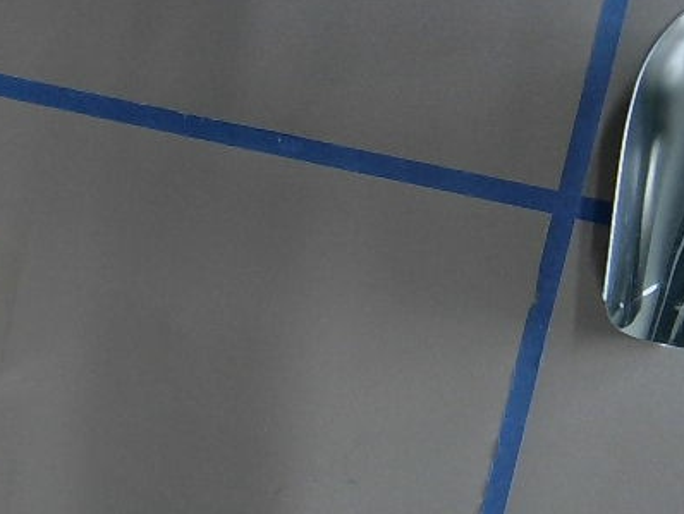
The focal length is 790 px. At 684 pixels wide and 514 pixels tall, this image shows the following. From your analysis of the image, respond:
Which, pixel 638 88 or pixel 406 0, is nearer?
pixel 638 88

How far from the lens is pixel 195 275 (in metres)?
0.347

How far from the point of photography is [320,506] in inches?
13.78

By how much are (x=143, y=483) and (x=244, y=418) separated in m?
0.055

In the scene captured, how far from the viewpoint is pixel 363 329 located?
34.8 centimetres

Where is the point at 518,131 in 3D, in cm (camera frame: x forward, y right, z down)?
(34.5, 7.4, -5.3)

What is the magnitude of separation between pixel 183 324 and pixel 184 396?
1.27 inches

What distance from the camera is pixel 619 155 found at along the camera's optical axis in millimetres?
346

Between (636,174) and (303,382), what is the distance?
0.161 metres

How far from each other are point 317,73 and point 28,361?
0.181m

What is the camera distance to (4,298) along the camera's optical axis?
34.6 centimetres

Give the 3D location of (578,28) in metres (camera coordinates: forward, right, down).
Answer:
(0.344, 0.099, -0.096)

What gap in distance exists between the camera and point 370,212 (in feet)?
1.136

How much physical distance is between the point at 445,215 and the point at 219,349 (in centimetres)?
11.5

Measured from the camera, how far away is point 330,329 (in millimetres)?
348

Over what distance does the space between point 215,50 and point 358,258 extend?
110 millimetres

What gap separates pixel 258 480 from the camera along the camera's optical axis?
35.0cm

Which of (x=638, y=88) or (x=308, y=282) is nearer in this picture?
(x=638, y=88)

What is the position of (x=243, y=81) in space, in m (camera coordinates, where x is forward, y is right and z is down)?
(0.344, -0.043, -0.076)

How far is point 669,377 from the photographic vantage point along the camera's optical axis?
34.9cm
